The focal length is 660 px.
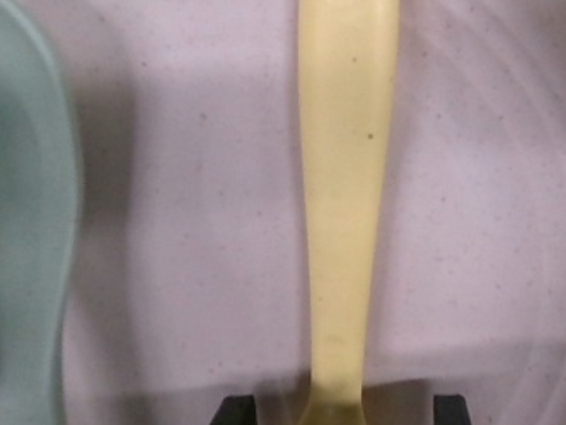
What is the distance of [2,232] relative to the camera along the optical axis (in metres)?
0.156

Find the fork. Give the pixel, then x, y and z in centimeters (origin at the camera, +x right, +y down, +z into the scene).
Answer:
[345, 202], at (1.4, -0.2, 14.4)

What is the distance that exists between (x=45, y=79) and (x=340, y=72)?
0.063 meters

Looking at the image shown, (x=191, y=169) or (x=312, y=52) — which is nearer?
(x=312, y=52)

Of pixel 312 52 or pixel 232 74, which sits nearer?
pixel 312 52

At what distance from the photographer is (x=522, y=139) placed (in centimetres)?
15.2

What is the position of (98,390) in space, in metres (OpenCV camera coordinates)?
(-0.045, 0.044, 0.175)

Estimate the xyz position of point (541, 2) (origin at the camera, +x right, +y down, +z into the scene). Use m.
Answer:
(0.056, -0.046, 0.136)

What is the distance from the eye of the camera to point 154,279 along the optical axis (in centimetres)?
16.8

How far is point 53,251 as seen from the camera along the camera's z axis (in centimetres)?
15.7

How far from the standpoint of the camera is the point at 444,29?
14.8 cm

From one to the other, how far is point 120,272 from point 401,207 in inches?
2.75

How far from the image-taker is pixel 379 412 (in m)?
0.167

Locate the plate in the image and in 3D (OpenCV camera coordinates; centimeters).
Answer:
(554, 219), at (6.7, 0.2, 15.5)

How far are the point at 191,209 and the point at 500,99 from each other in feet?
0.257

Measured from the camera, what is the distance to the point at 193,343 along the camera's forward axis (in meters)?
0.170

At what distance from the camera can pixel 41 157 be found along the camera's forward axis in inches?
6.01

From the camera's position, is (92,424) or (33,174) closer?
(33,174)
